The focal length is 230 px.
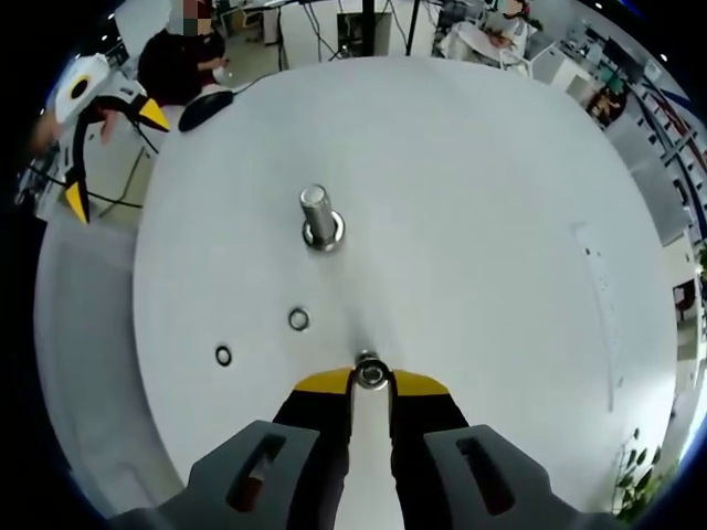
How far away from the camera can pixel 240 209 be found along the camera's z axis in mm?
218

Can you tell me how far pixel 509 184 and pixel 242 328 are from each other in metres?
0.33

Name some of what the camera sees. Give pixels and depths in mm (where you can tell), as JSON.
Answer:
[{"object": "large upright bolt", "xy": [320, 215], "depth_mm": 154}, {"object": "small metal ring", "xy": [370, 372]}]

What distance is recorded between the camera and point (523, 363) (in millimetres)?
173

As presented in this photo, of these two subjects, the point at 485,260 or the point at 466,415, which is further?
the point at 485,260

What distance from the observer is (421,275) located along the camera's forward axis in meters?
0.20

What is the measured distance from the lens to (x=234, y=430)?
6.10 inches

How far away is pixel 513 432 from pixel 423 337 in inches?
5.81

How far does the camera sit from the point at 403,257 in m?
0.20

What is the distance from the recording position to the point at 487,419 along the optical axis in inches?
6.27

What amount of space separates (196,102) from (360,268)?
15.88 inches

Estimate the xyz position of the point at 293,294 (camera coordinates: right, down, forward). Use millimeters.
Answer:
(-58, 21, 193)

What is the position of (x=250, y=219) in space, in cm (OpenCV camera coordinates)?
(-11.2, -5.1, 21.4)

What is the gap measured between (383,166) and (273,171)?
12.2 centimetres

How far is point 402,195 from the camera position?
0.726 feet

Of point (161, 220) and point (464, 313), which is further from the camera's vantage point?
point (161, 220)

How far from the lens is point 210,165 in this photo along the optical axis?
9.39 inches
